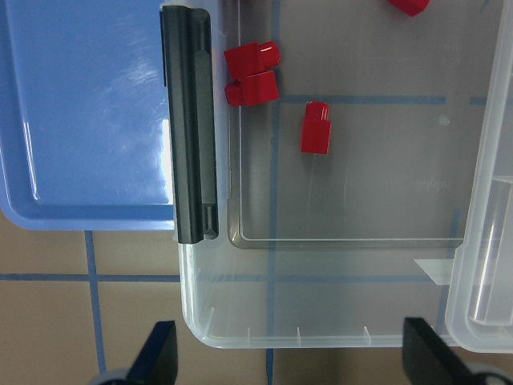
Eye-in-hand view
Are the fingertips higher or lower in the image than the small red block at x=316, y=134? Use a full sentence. The fingertips are lower in the image.
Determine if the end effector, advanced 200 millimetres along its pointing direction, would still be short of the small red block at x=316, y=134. yep
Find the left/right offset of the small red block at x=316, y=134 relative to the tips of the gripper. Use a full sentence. Taken left-right from the claw, the small red block at x=316, y=134 is located 52 millimetres to the right.
